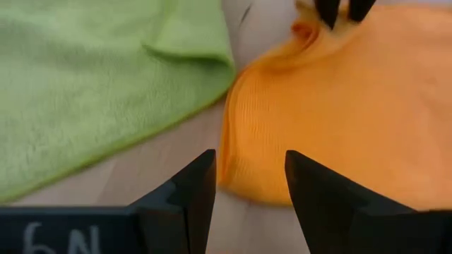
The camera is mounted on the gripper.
[request] To blur out the part of the lime green towel at (116, 64) for privacy, which half of the image should I blur, left or right?
[reply] left
[request] With x increasing rightward, is the step dx from the image centre to the orange microfiber towel at (341, 99) positive?
[reply] yes
[request] For a person standing where the camera is and facing the same way, which hand, right or left, is farther from the orange microfiber towel at (341, 99)?
[reply] left
